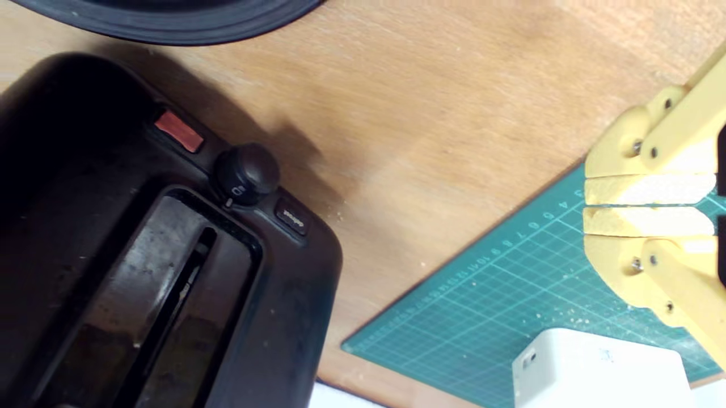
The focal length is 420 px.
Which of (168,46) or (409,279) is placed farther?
(409,279)

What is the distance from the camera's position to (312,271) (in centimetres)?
30.5

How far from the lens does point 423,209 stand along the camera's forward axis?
1.164 ft

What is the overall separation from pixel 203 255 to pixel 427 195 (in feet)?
0.59

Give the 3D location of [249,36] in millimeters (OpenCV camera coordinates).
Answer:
(-63, -108, 259)

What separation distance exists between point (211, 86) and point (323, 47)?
0.10m

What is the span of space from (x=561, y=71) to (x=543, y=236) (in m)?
0.14

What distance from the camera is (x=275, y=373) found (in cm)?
25.2

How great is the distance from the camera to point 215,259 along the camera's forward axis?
0.25m

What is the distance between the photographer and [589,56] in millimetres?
240

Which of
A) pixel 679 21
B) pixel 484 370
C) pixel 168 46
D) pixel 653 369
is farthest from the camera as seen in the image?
pixel 484 370

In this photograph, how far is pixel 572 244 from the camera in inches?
13.56

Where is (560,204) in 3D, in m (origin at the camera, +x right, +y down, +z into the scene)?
(0.156, -0.006, 0.316)

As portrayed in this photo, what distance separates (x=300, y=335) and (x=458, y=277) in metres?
0.19

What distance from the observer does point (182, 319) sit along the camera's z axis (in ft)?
0.73

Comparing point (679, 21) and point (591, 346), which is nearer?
point (679, 21)

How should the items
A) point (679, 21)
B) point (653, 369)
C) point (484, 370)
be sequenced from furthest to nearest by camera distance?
point (484, 370), point (653, 369), point (679, 21)

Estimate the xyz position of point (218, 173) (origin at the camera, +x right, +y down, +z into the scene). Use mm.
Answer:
(-85, -25, 270)

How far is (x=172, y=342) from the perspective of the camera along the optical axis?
0.698 feet

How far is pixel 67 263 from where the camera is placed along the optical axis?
0.20 meters

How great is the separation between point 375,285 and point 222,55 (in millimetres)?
272

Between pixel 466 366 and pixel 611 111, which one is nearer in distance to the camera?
pixel 611 111

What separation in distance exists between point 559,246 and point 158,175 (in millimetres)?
304
